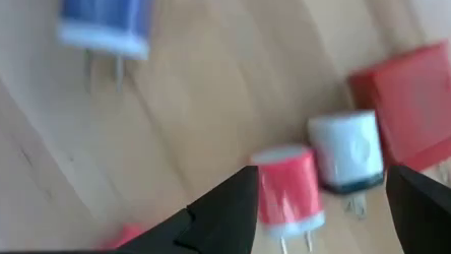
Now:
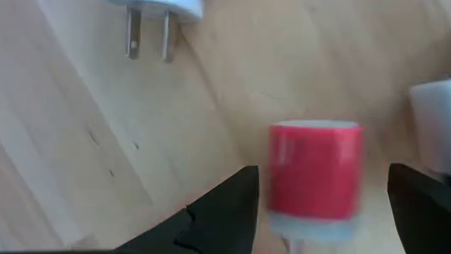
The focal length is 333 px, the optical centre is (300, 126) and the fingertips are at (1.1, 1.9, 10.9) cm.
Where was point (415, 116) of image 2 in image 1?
[311, 141]
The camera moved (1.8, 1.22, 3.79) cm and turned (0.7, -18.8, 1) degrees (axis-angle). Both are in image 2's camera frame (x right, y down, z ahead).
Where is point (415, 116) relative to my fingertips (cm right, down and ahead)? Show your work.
In image 1: (311, 141)
Lens distortion: small
Without the rotation = (311, 141) rotated by (-0.7, 18.8, -1) degrees = (426, 145)
Disparity in y = 145 - 116 = 29 px
Pixels from centre = 145 - 126 = 19 px
Depth = (focal length · move down - pixels from centre · move ahead) / disparity = (333 · 1.22 - 19 · 3.79) / 29 = (406.26 - 72.01) / 29 = 334.25 / 29 = 11.5 cm
Right of the camera = (x - centre x) · depth / focal length = (415 - 300) · 11.5 / 333 = 4.0 cm
Down from the camera = (y - centre y) · depth / focal length = (116 - 126) · 11.5 / 333 = -0.3 cm
Offset = (right, down, depth) - fingertips = (4.0, -0.3, 11.5) - (1.1, 1.9, 10.9) = (2.9, -2.2, 0.6) cm
Between the fingers? no
